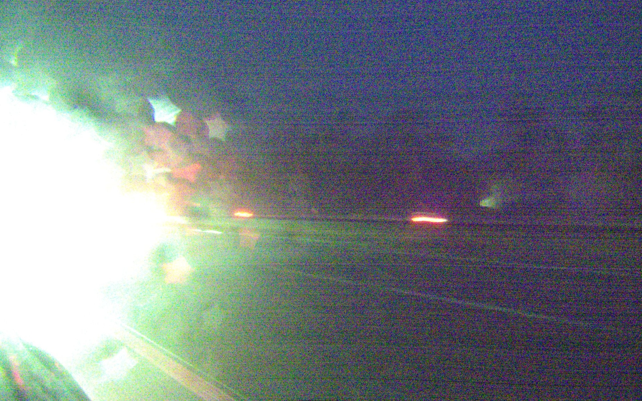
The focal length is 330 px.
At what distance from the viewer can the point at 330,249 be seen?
10.8 m

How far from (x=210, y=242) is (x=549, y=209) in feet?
124

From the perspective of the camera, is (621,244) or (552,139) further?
(552,139)

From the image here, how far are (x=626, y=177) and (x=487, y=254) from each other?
3664 cm

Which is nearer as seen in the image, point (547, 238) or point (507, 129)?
point (547, 238)

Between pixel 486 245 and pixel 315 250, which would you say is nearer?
pixel 486 245

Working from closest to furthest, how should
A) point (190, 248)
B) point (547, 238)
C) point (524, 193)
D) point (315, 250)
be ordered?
point (547, 238) < point (315, 250) < point (190, 248) < point (524, 193)

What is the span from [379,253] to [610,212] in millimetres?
35708

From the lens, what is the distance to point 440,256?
30.2 feet

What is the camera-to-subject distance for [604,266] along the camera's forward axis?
7.31 meters

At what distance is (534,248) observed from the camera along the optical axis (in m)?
8.43

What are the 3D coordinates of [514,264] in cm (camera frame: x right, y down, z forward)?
(474, 152, 796)

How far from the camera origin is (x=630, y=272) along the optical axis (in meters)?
6.70

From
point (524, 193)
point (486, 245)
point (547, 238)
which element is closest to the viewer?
point (547, 238)

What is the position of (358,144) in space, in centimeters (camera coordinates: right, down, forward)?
(772, -975, 6096)

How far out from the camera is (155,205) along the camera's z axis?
5155 cm

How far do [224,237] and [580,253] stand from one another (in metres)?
13.4

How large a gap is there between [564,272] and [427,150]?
4309 cm

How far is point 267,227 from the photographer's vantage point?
600 inches

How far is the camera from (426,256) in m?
9.60

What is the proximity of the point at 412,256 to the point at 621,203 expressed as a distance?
1376 inches

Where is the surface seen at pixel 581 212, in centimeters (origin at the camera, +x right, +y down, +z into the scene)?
(3027, 145, 3804)

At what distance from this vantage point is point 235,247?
38.2 ft
